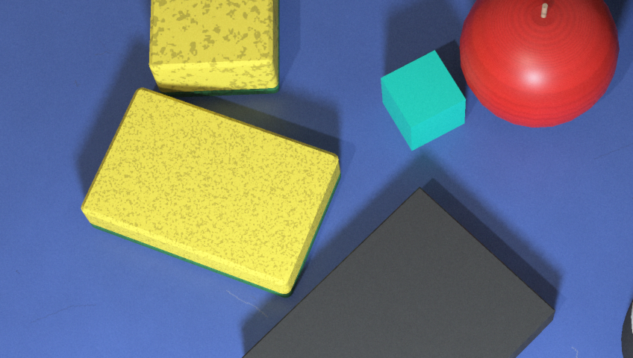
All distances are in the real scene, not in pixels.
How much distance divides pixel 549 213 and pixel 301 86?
0.143 m

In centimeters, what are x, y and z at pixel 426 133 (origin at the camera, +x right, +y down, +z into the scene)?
(5.5, -2.3, 73.8)

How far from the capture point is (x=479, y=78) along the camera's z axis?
0.708 meters

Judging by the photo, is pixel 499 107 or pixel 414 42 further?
pixel 414 42

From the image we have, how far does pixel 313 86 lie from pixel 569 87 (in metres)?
0.140

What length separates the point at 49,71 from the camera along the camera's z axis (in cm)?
78.1

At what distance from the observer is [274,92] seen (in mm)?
765

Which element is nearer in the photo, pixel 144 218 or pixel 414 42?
pixel 144 218

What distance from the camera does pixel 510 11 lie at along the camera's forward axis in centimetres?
69.6

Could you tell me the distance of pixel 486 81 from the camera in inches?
27.76

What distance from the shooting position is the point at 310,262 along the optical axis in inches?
28.84

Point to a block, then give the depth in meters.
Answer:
[423, 100], 0.725 meters

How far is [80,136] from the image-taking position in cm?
76.6

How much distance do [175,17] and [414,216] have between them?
0.157 m

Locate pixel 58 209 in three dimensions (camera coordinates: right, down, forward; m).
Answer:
(-0.131, 0.015, 0.753)

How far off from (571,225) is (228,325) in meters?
0.175

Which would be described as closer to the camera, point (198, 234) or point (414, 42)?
point (198, 234)

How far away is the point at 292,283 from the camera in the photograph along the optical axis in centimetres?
71.7
